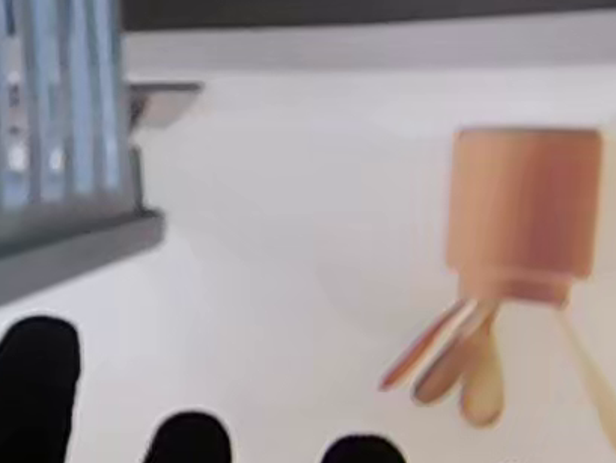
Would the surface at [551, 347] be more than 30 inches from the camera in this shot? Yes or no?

No.

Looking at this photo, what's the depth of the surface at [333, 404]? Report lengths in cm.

The surface at [333, 404] sits about 50.7 centimetres away.

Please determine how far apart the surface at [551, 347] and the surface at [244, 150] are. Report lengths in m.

Roughly 0.200 metres in a straight line.

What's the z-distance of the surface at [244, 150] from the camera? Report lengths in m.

0.511 metres or so.

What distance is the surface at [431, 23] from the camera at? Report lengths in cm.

48.1 centimetres, roughly.

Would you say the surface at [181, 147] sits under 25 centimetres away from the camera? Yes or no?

No.

